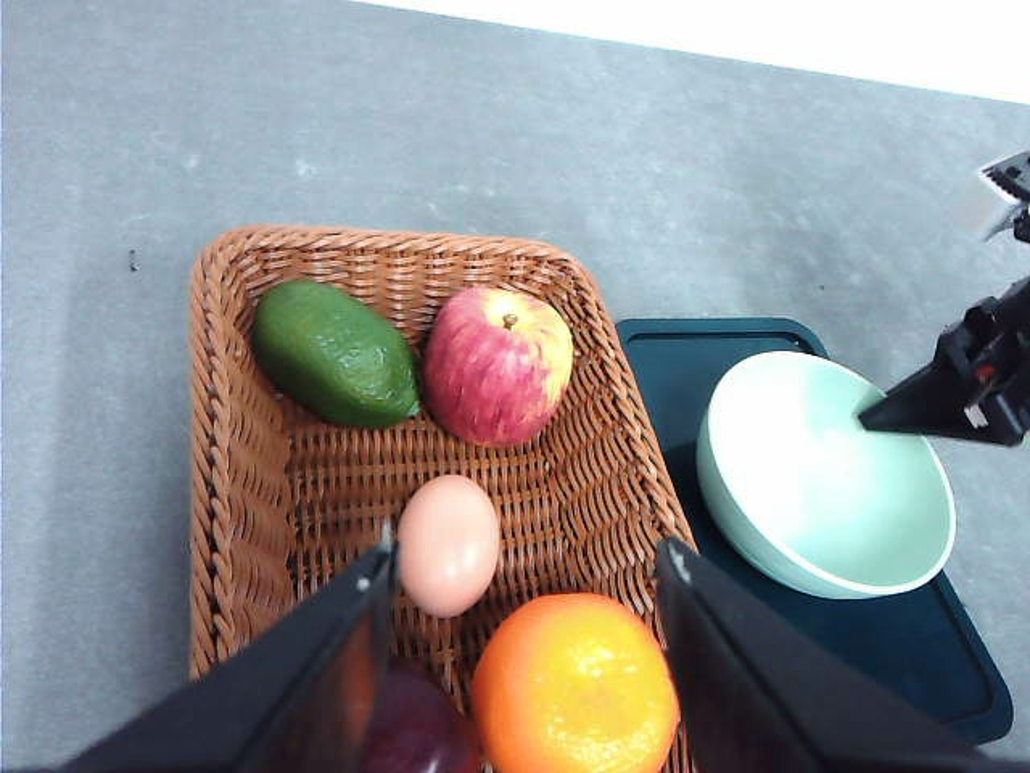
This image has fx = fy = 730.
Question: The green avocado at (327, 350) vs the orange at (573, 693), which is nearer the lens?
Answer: The orange

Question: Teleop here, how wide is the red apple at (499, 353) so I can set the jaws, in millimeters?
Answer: 68 mm

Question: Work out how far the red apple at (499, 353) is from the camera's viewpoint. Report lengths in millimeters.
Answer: 325 mm

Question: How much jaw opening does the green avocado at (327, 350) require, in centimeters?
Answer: 5.4 cm

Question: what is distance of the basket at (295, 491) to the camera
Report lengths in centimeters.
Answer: 33.2 cm

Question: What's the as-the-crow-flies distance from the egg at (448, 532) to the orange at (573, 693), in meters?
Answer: 0.081 m

